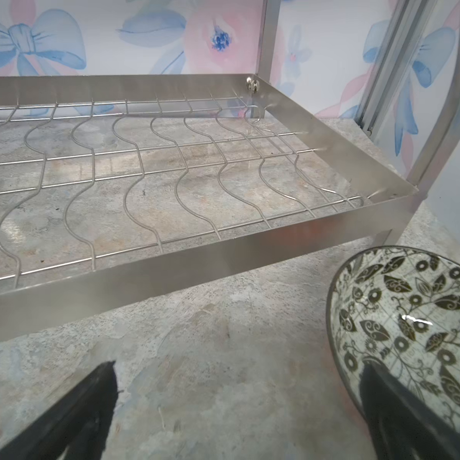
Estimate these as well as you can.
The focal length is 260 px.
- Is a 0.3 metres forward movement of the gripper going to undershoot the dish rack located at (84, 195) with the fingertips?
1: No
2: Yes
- 1: No
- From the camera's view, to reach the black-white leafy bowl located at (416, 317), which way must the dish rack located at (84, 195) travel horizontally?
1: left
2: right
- 2: right
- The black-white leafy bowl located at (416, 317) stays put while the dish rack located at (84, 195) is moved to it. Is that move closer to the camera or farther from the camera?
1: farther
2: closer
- 2: closer
